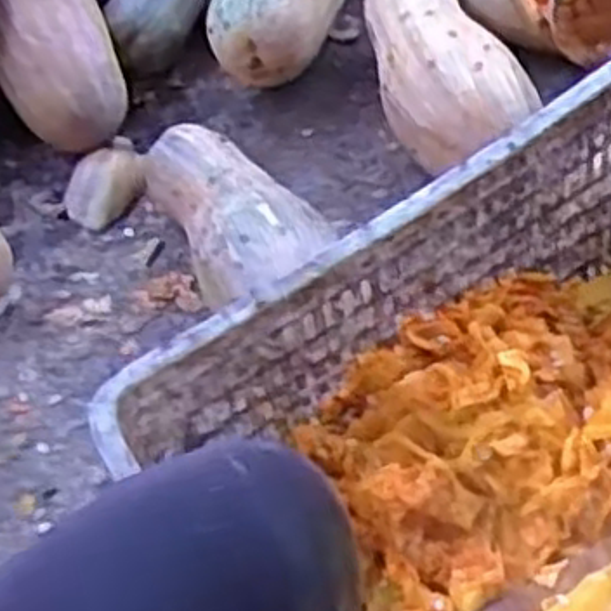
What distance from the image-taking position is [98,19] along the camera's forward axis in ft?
3.69

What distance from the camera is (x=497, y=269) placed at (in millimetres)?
899

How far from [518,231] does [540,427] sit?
0.524 feet

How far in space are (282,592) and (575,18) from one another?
0.82 m

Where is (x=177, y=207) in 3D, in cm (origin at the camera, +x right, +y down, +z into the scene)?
(-11.3, -8.9, 103.6)

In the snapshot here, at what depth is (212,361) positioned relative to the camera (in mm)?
753

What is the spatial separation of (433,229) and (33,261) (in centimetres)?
46.6

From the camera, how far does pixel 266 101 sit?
1170 millimetres

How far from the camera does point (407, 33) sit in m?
1.04

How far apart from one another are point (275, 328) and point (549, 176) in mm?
245

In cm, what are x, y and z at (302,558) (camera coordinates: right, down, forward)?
(0.0, 10.2, 46.6)

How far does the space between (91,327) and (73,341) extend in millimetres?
20

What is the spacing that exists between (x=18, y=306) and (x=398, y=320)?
395 mm

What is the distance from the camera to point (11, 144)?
114.9 cm

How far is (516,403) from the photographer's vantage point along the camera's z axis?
824 mm

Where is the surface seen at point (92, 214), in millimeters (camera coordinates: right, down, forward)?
(-203, -89, 1123)

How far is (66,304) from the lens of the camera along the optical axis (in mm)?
1072

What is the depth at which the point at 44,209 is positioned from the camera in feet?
3.73
